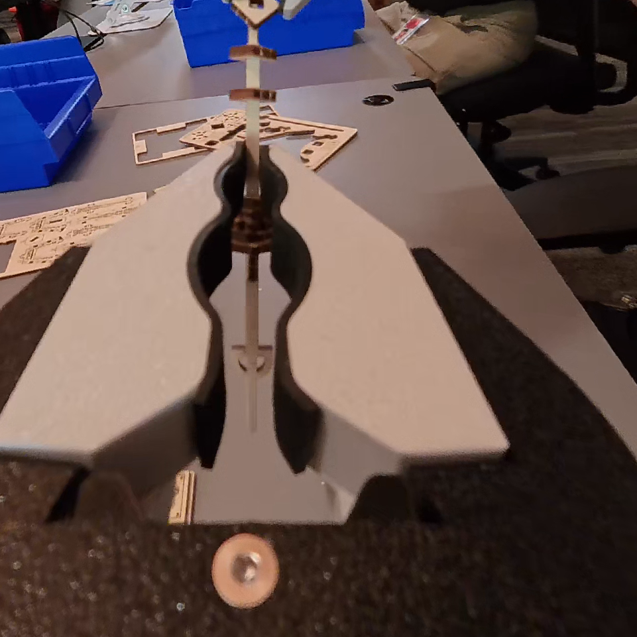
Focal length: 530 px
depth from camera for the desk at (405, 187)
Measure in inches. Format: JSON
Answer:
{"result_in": 17.1}
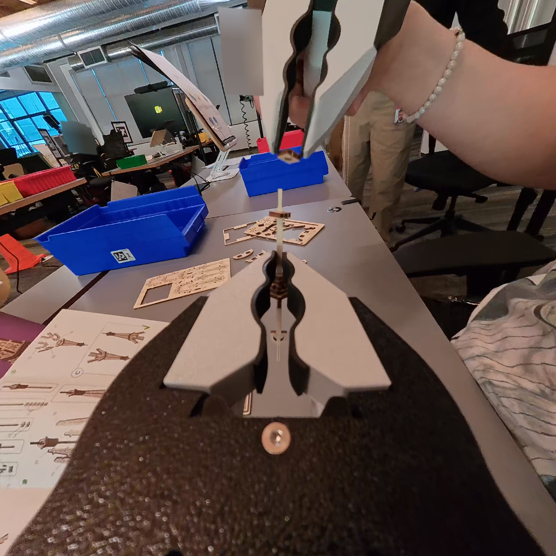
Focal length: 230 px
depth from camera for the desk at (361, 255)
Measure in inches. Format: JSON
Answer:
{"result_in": 15.7}
